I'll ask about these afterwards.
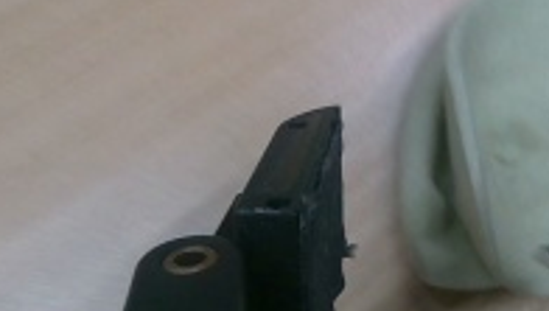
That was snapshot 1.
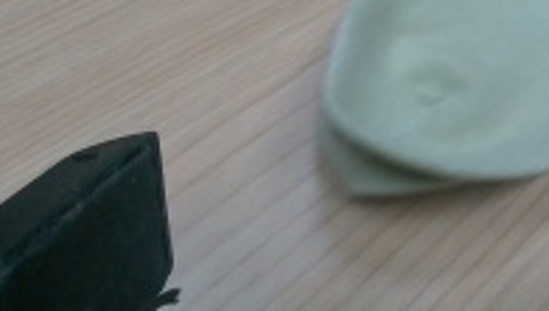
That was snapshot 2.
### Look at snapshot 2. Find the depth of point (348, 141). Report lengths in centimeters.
About 14.8 centimetres.

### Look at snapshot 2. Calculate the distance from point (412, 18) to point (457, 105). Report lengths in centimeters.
About 2.9 centimetres.

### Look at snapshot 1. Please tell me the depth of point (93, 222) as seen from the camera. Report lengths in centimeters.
About 15.3 centimetres.

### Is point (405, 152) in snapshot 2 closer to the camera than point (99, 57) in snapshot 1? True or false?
True.

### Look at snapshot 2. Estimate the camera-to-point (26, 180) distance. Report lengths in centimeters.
About 15.8 centimetres.

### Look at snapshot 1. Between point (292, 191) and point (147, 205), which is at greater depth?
Point (147, 205).

